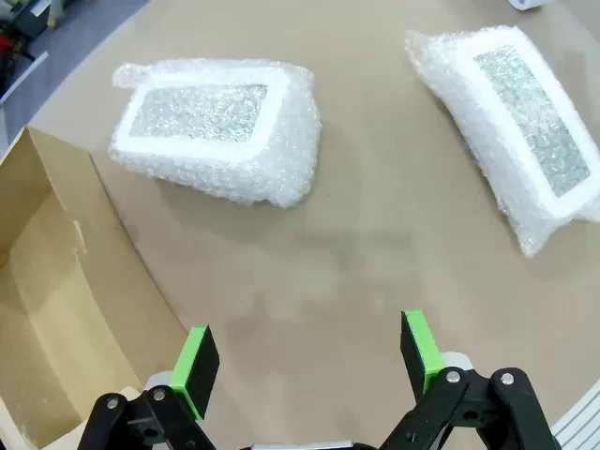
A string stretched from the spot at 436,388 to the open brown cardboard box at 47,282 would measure 37.3cm.
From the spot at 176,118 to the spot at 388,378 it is 23.6cm.
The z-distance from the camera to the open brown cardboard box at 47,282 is 28.9cm.
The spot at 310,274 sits 24.7cm from the camera.
